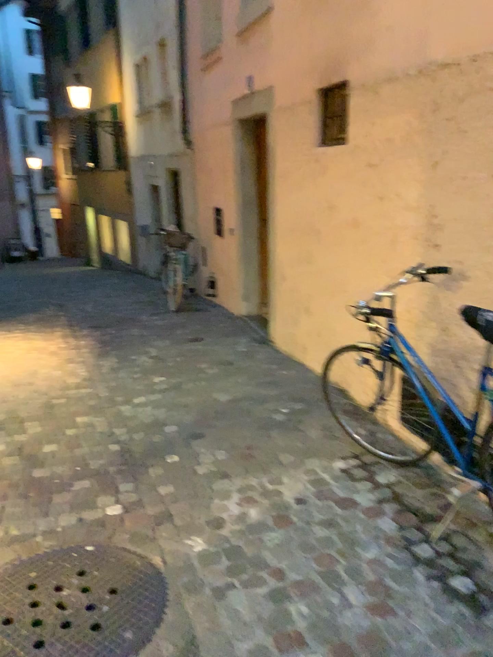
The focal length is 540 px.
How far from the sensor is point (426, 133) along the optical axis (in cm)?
259

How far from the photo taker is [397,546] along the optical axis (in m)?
2.09

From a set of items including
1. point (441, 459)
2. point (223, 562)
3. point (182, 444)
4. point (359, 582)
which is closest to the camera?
point (359, 582)

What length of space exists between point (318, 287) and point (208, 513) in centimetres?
218

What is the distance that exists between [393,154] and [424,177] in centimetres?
34

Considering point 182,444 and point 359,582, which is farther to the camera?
point 182,444

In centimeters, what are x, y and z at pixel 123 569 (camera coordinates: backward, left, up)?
(-202, 46, -93)

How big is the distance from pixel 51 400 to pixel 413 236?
266 cm

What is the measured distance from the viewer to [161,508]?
2438mm

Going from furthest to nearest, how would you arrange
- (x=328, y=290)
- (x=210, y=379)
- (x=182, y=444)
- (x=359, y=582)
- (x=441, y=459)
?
(x=210, y=379), (x=328, y=290), (x=182, y=444), (x=441, y=459), (x=359, y=582)

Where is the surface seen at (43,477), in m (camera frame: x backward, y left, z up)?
(-2.72, 1.02, -0.79)

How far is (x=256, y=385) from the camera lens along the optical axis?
13.1 ft

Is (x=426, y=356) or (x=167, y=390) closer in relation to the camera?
(x=426, y=356)

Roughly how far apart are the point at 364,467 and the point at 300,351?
197cm

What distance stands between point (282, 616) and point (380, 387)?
4.19 feet

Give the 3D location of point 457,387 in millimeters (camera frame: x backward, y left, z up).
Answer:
(-2518, -985, -309)

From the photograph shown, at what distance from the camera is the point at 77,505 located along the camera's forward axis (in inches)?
96.8

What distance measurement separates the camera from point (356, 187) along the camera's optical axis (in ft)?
11.1

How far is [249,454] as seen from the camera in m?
2.92

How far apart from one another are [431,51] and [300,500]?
216 centimetres

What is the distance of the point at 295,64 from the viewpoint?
13.6 feet

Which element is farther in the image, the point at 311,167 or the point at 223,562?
the point at 311,167

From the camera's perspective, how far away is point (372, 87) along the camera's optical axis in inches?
121
